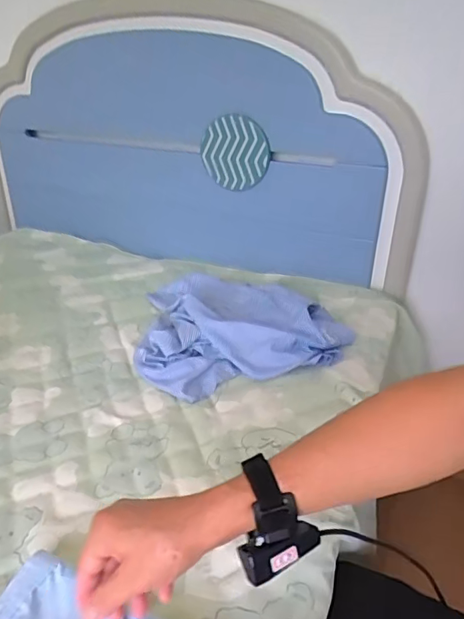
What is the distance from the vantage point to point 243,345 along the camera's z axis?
0.93 m

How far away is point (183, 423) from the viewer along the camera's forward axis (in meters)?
0.80

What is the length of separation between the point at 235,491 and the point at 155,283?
34.92 inches

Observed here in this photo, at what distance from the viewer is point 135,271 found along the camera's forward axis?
1336 millimetres

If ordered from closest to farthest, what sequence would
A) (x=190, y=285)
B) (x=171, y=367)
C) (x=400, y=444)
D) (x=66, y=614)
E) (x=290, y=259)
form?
(x=400, y=444)
(x=66, y=614)
(x=171, y=367)
(x=190, y=285)
(x=290, y=259)

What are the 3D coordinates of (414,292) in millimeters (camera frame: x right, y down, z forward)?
(484, -45, 1303)

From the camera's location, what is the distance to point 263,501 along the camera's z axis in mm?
397

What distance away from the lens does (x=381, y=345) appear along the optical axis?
39.91 inches

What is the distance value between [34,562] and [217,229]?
103.1cm

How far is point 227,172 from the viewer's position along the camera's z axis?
1232 mm

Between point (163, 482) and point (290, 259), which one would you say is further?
point (290, 259)

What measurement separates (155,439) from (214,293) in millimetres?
428

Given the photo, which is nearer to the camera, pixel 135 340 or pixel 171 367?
pixel 171 367

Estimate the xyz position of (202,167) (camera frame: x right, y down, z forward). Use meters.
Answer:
(-0.075, -0.359, 1.238)

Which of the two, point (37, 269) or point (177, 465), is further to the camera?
point (37, 269)

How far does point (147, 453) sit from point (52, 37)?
114.5 cm

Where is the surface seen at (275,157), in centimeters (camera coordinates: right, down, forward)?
(10.8, -37.6, 121.7)

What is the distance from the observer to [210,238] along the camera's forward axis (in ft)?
4.84

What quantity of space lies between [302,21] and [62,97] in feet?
2.43

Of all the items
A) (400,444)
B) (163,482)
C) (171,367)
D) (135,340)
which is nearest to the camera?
(400,444)

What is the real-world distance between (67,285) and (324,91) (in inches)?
30.09

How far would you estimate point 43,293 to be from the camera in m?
1.19

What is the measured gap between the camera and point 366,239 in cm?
134.4
